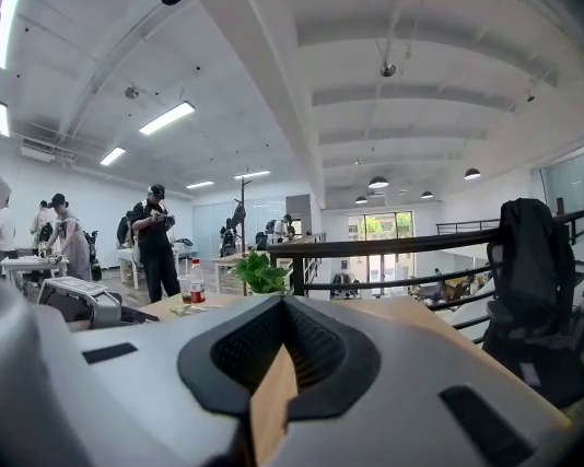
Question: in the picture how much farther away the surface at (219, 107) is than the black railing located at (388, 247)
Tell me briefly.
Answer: The surface at (219, 107) is farther by 1.79 m.

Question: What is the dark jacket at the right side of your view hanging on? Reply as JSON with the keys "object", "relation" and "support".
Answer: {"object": "dark jacket", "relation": "on", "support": "black railing"}

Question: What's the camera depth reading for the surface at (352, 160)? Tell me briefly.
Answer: Its depth is about 4.90 m.

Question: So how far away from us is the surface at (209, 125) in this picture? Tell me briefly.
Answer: Close to 3.06 m.

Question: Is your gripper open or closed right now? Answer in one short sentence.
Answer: I can't tell for sure whether my gripper is open or closed from this view.

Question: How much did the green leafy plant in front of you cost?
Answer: I can't tell the plant's price from this photo.

